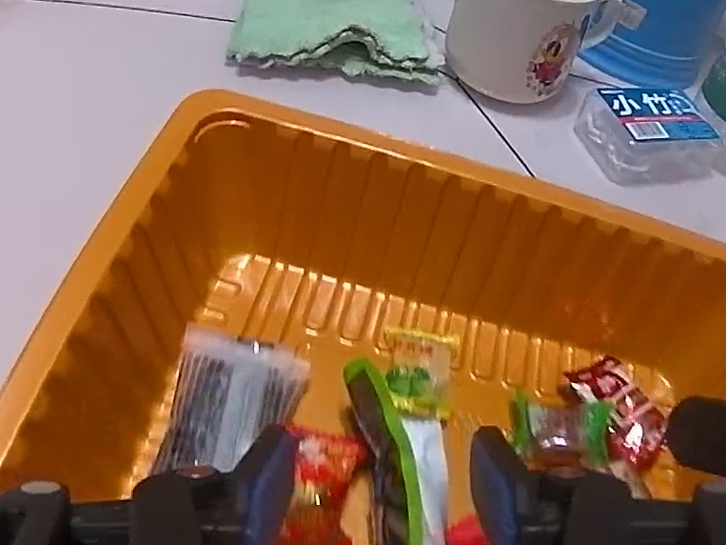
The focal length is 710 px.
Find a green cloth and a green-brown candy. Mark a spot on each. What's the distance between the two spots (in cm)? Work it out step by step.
Green cloth: pixel (335, 24), depth ≈ 40.5 cm
Green-brown candy: pixel (559, 433), depth ≈ 27.0 cm
Difference in the image plane ≈ 23.2 cm
Depth difference = 40.5 − 27.0 = 13.5 cm
Distance = √(difference in the image plane² + depth difference²) = √(23.2² + 13.5²) = 26.8 cm
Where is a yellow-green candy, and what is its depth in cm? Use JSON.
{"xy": [421, 376], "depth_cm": 27.6}
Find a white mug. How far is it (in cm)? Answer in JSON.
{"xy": [525, 14], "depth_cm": 37.2}
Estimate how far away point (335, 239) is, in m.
0.306
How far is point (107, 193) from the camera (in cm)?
32.7
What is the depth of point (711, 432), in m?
0.172
